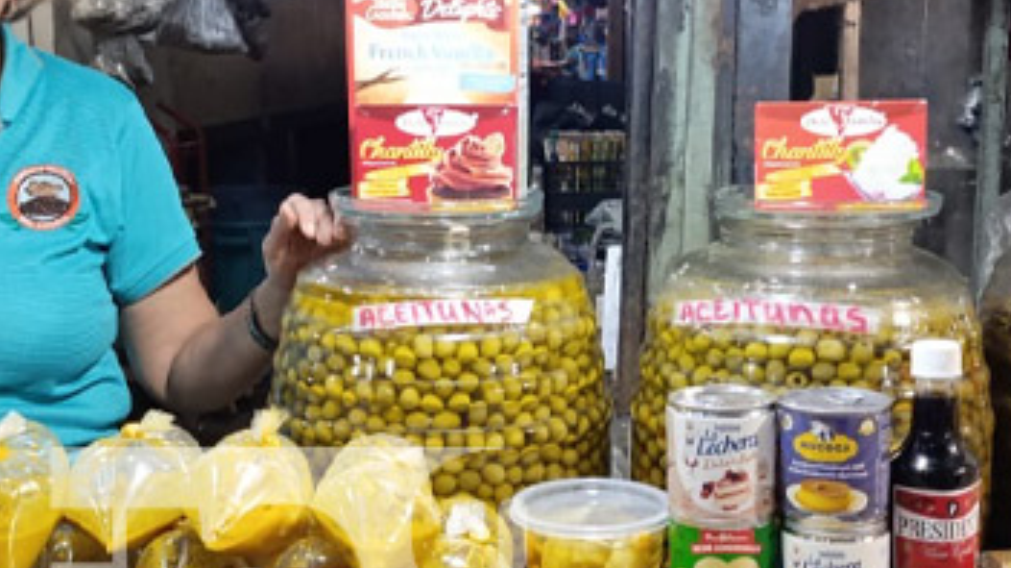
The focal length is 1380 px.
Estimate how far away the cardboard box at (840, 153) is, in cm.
139.3
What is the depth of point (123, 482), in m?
1.206
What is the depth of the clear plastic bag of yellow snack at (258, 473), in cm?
117.6
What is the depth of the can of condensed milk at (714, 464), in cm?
116.6
